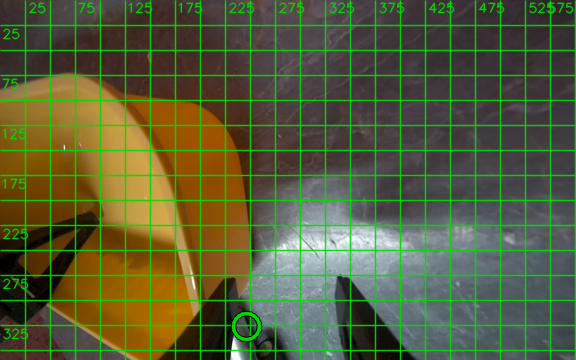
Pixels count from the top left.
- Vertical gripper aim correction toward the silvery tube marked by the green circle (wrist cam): down
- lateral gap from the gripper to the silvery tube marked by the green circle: 3.5 cm left
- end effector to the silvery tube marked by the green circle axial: 4.2 cm
